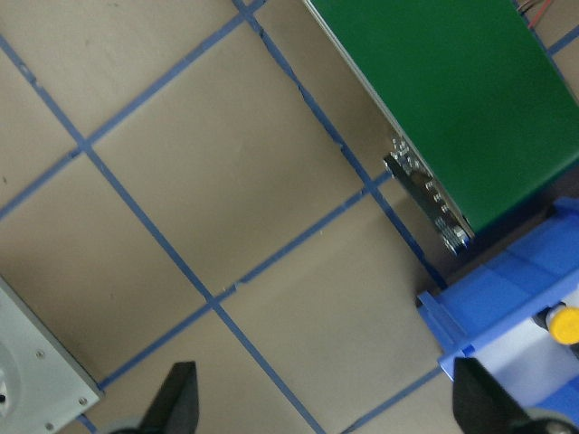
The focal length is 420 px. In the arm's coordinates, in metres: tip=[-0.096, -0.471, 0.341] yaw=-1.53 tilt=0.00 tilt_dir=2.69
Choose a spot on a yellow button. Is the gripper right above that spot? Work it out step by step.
Yellow button: at (564, 325)
Where the gripper would land: (302, 232)
Offset right in the picture ~ 0.250 m
Offset up in the picture ~ -0.082 m
Picture right, in the arm's axes = (cos(yaw), sin(yaw)) = (cos(-1.53), sin(-1.53)) = (0.041, -0.999)
Picture up, in the arm's axes = (-sin(yaw), cos(yaw)) = (0.999, 0.041)
Move = offset right * picture right + offset up * picture up = 0.250 * (0.041, -0.999) + (-0.082) * (0.999, 0.041) = (-0.072, -0.253) m
Goal = tip + move = (-0.096, -0.471) + (-0.072, -0.253) = (-0.168, -0.724) m
Distance to move = sqrt((-0.072)**2 + (-0.253)**2) = 0.263 m
Lined up (within 0.02 m)? 0.263 >= 0.02, so no
